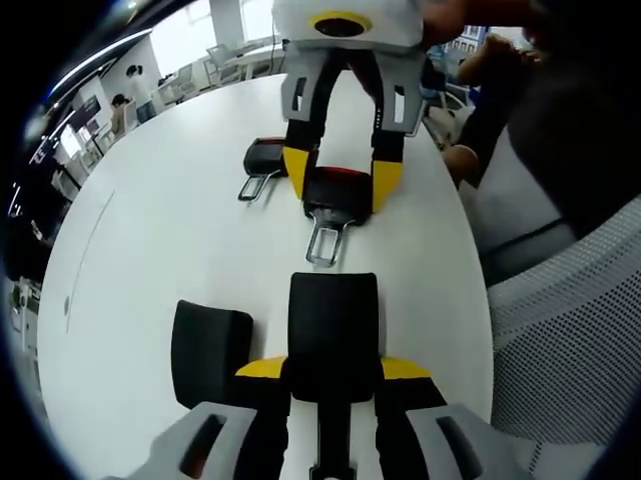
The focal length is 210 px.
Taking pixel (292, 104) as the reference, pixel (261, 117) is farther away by 14 cm.
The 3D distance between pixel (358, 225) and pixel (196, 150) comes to 26 cm.
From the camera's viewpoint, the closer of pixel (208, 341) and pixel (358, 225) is pixel (208, 341).
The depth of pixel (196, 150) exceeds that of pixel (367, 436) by 14 cm.
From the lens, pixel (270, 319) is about 14 cm away.
